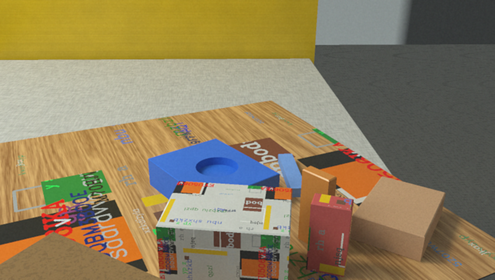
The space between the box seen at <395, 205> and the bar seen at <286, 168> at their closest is 2.3 inches.
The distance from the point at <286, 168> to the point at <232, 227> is 7.3 inches.
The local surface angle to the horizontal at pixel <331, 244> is 90°.
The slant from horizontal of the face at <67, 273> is 0°.
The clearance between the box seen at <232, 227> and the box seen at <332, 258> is 0.5 inches.
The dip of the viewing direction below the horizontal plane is 24°.
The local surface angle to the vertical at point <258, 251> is 0°.
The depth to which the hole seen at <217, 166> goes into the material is 0.3 inches.
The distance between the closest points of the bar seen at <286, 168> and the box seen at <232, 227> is 3.2 inches.
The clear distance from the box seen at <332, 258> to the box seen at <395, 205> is 1.3 inches.
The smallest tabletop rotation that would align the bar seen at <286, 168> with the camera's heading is 6°.
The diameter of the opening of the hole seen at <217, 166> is 1.5 inches.
